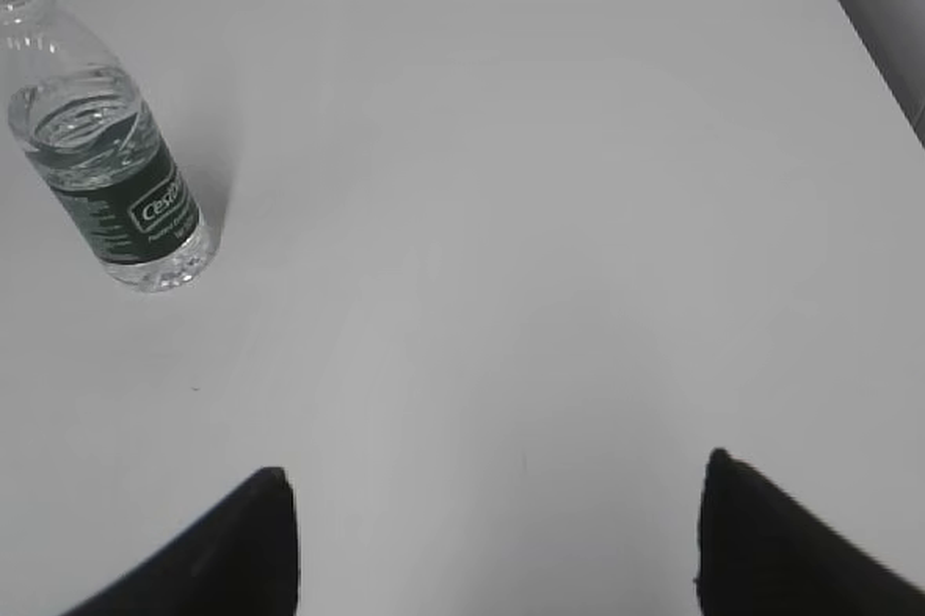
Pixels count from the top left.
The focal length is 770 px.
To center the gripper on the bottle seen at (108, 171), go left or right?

Left.

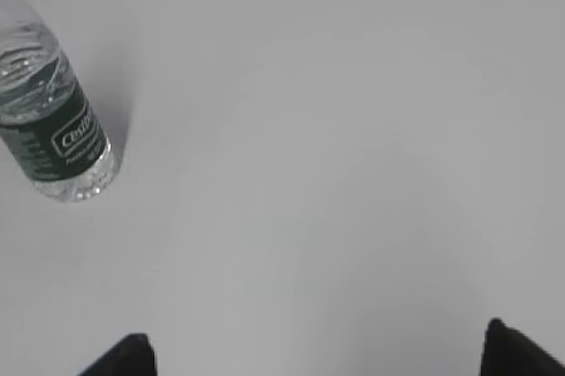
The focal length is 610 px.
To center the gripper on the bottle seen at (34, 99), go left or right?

Left.

